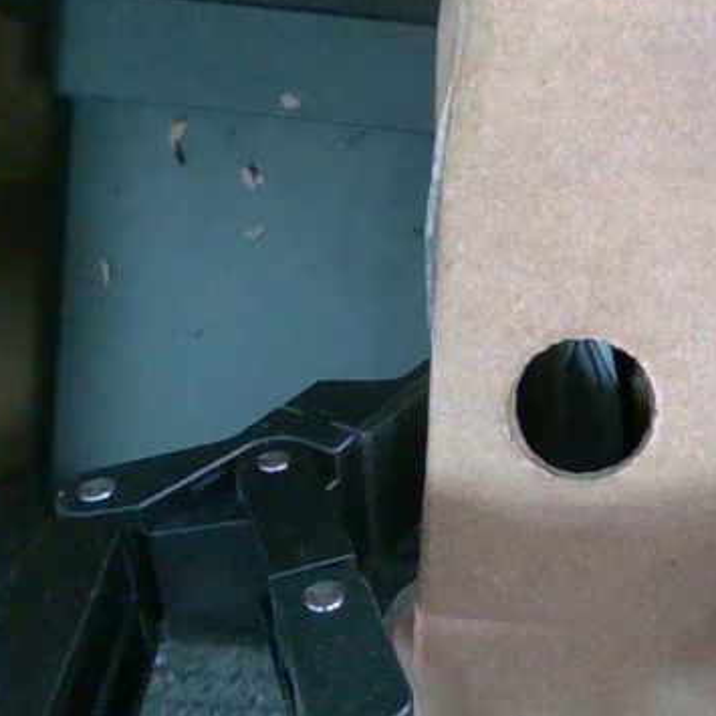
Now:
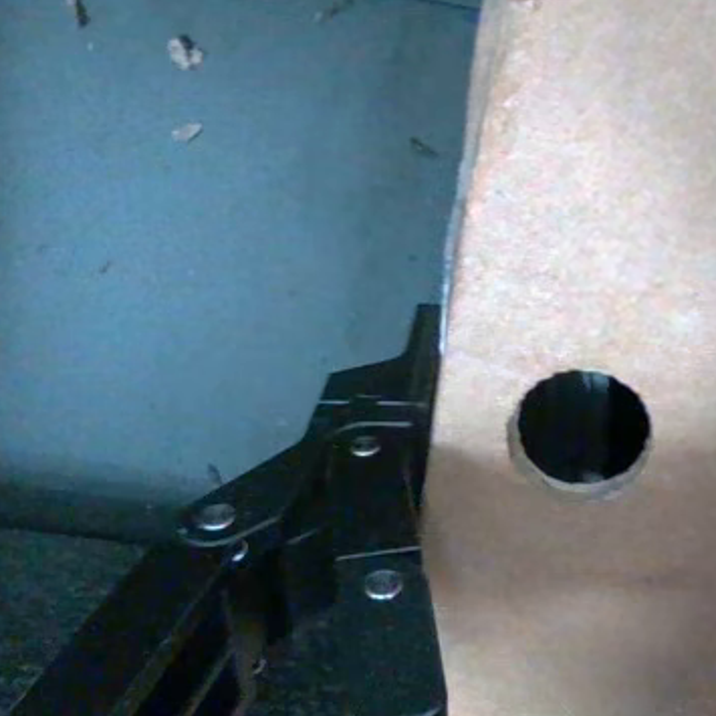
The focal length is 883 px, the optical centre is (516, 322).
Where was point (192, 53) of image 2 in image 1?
[257, 177]
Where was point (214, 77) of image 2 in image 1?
[273, 192]
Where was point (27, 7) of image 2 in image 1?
[143, 154]
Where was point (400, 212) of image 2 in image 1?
[408, 280]
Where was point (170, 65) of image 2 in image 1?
[242, 187]
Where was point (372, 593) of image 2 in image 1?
on the gripper
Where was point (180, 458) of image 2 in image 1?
hidden
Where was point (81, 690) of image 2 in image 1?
on the gripper
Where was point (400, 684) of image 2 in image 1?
on the gripper
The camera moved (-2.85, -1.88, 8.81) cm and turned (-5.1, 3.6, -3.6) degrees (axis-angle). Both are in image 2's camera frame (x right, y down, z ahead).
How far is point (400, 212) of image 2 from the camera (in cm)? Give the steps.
In image 1: (408, 280)
Lens distortion: small
Without the rotation = (408, 280) rotated by (5.1, -3.6, 3.6) degrees = (355, 191)
Shift in x = 355 - 400 = -45 px
Pixels from centre = 355 - 516 = -161 px
Depth = (focal length × move right - pixels from centre × move ahead) / shift = (883 × (-2.85) - (-161) × 8.81) / (-45) = (-2516.55 - (-1418.41)) / (-45) = -1098.14 / (-45) = 24.4 cm
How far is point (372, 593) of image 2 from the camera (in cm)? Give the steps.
In image 1: it moves with the camera, so can't triangulate
Depth ≈ 9.1 cm
